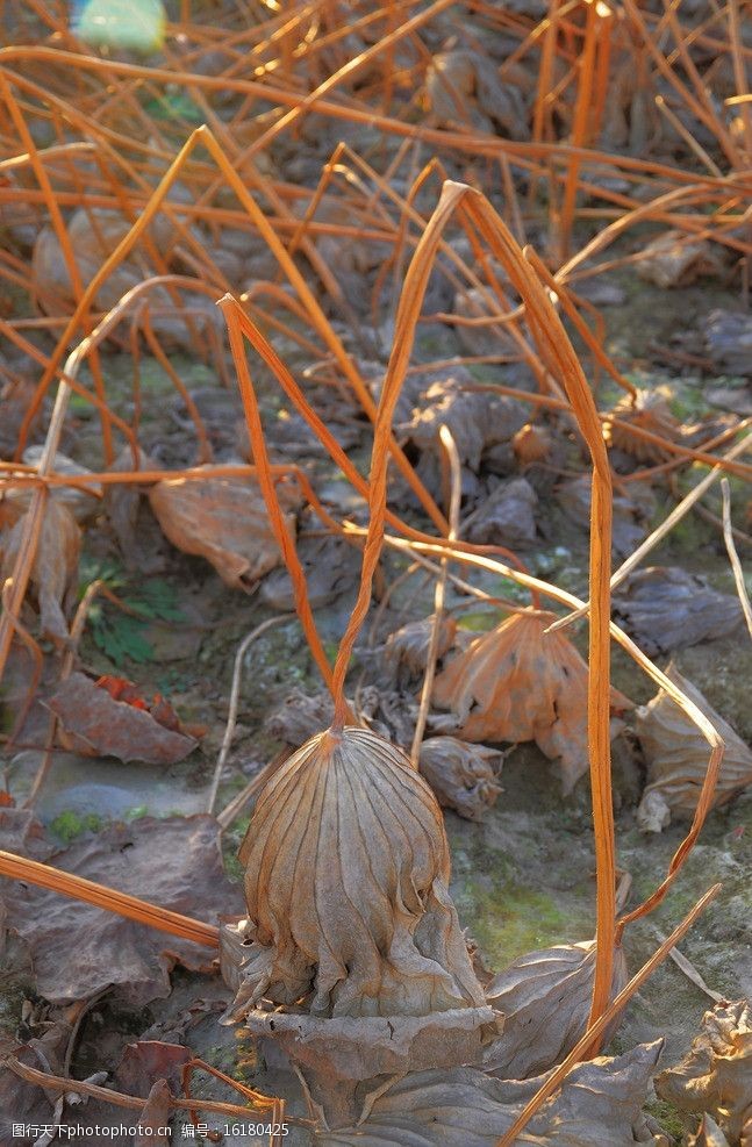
Please verify whether the lens is less than 2 metres from the small green plant @ (129, 618).

yes

What distance separates the spot at pixel (156, 545) from the camera, in metres?

~1.77 metres

If I drew a straight line from the small green plant @ (129, 618) to the spot at pixel (521, 855), how long would it be, in metres?

~0.50 metres

If I drew a straight line from the spot at pixel (417, 859) to the spot at pixel (156, 545), how long would it be, in metres?

~0.73 metres

depth check: the spot at pixel (417, 859) vs the spot at pixel (235, 805), which is farther

the spot at pixel (235, 805)

